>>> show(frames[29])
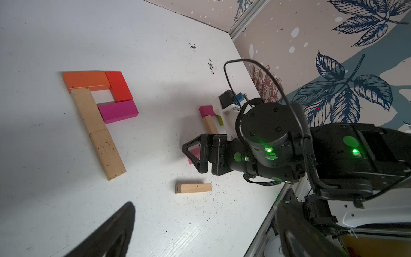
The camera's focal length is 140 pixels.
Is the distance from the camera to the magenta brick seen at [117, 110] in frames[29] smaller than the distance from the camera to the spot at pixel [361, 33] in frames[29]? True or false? true
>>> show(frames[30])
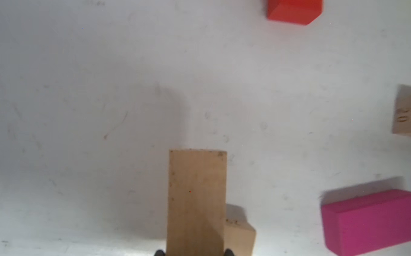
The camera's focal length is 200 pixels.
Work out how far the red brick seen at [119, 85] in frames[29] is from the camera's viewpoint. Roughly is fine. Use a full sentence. The red brick seen at [119, 85] in frames[29] has a depth from the camera of 11 inches.
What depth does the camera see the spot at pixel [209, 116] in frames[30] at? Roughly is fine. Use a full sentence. The spot at pixel [209, 116] in frames[30] is at a depth of 5 inches.
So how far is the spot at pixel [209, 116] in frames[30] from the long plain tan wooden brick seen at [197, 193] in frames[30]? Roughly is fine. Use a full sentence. A string stretched from the spot at pixel [209, 116] in frames[30] to the long plain tan wooden brick seen at [197, 193] in frames[30] would measure 2 inches.
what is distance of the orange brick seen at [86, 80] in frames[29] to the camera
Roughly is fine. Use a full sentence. The orange brick seen at [86, 80] in frames[29] lies at roughly 10 inches from the camera.
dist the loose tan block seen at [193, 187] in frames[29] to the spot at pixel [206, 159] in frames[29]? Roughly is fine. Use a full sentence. The Euclidean distance from the loose tan block seen at [193, 187] in frames[29] to the spot at pixel [206, 159] in frames[29] measures 3 inches.
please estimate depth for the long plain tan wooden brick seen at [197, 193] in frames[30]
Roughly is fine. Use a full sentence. The long plain tan wooden brick seen at [197, 193] in frames[30] is at a depth of 3 inches.
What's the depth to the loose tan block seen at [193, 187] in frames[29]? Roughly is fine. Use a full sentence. Measured from the camera, the loose tan block seen at [193, 187] in frames[29] is 11 inches away.
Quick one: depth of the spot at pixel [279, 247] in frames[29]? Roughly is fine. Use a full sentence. Relative to the camera, the spot at pixel [279, 247] in frames[29] sits at a depth of 14 inches.
